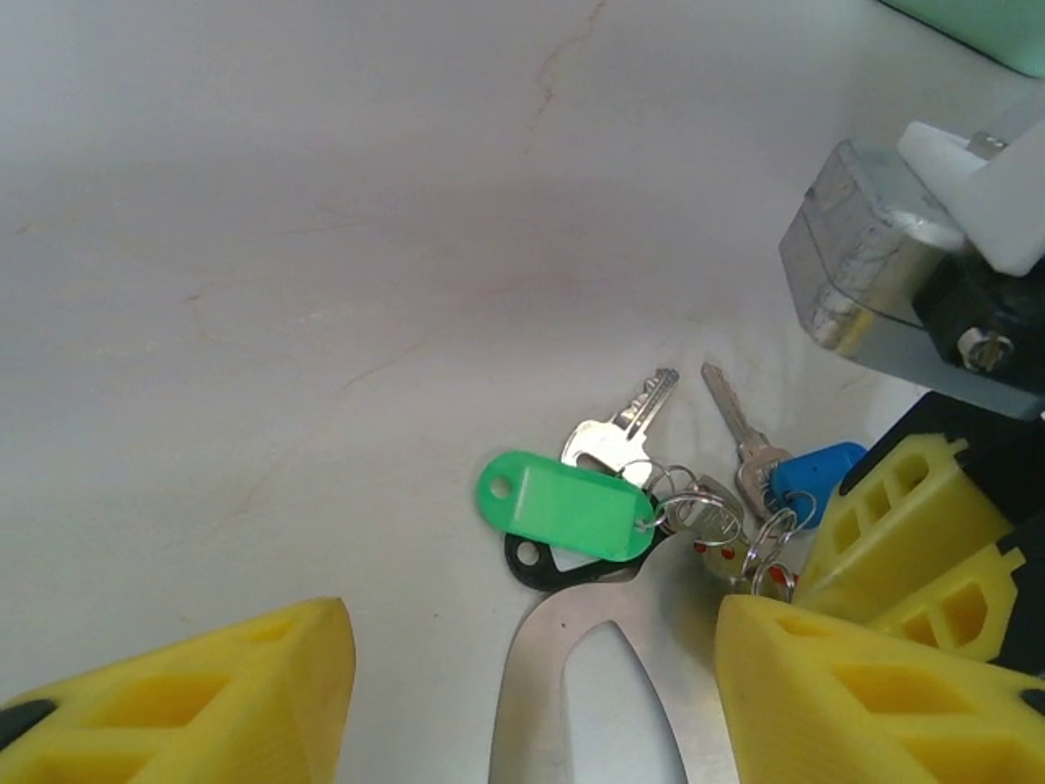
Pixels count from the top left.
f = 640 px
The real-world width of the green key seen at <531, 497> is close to 21 millimetres.
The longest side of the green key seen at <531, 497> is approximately 50 millimetres.
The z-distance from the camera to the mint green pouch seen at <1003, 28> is 334 millimetres.
